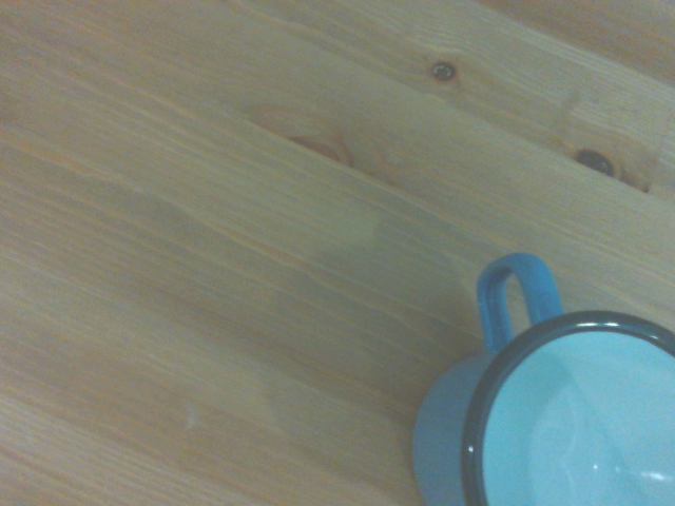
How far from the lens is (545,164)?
0.946 ft

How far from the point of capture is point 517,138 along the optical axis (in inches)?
11.40

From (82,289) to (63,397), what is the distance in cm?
4.1

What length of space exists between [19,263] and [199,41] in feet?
0.392

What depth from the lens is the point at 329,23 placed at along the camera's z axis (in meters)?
0.290

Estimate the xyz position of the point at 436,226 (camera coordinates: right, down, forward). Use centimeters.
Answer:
(4.4, -1.5, 27.5)

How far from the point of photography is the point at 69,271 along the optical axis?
0.821ft

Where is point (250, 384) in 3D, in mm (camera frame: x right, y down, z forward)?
(-33, 48, 249)

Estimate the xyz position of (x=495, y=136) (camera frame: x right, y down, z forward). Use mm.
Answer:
(72, -56, 288)

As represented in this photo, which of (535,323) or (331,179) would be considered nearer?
(535,323)

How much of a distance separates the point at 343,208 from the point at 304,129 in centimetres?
3.9

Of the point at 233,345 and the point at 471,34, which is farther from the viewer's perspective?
the point at 471,34

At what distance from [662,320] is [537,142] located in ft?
0.311

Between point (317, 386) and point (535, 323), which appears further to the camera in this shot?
point (317, 386)

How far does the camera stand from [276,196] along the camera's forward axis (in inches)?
10.57

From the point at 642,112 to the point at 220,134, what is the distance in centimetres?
19.5

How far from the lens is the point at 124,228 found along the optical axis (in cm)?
25.7

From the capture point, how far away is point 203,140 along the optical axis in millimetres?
270

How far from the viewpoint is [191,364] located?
0.814ft

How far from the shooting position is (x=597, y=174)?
0.291 m

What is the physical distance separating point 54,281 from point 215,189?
0.072m

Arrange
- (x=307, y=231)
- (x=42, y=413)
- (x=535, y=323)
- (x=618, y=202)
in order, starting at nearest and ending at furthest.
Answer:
(x=535, y=323) → (x=42, y=413) → (x=307, y=231) → (x=618, y=202)

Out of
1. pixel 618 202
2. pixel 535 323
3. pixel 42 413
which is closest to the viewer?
pixel 535 323
